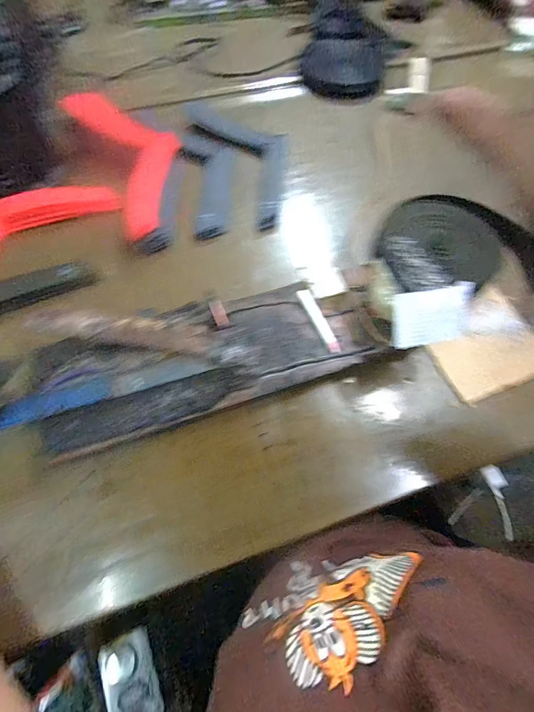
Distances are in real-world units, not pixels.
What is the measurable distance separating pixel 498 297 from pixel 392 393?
240 millimetres

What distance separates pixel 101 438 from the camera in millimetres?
391

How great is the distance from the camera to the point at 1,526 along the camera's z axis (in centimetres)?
35.9

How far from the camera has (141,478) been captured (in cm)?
40.1

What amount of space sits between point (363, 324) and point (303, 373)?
11.0 centimetres

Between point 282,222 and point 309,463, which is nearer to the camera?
point 309,463

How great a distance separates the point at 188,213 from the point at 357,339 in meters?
0.35

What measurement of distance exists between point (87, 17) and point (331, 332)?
97.0 cm

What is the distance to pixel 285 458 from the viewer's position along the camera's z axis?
1.369ft

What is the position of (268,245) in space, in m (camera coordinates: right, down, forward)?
(0.002, -0.188, 0.565)

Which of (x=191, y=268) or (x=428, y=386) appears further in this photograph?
(x=191, y=268)

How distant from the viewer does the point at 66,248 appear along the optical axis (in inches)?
20.61

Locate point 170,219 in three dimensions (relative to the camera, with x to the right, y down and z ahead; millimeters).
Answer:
(-158, -223, 542)

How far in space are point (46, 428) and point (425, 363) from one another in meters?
0.50

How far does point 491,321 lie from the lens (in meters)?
0.49

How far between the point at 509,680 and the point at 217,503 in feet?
0.95

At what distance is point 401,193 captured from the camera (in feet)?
1.93

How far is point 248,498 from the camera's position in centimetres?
39.6

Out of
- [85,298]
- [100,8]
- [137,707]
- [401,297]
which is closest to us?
[401,297]

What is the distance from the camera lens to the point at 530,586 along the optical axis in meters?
0.21

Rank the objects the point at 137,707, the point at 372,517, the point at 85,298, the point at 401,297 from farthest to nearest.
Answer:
the point at 137,707
the point at 85,298
the point at 372,517
the point at 401,297

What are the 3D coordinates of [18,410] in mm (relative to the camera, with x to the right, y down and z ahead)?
(-271, 59, 359)

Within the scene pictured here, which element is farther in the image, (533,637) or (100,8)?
(100,8)
